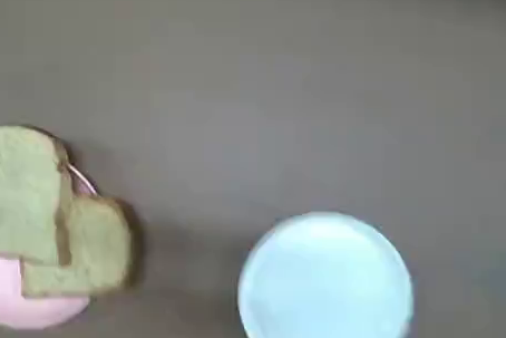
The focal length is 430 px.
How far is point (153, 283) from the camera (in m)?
0.497
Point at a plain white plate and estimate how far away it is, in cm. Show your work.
Position in the image: (326, 293)
Opposite edges: (243, 266), (410, 323)
Size in the image = √((410 − 243)² + (323 − 266)²) = 176 px
Real size ≈ 19.3 cm
Distance = focal length × real size ÷ size in the image = 430 × 19.3 ÷ 176 = 47.2 cm
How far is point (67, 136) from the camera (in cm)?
49.0
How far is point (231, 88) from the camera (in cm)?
47.5
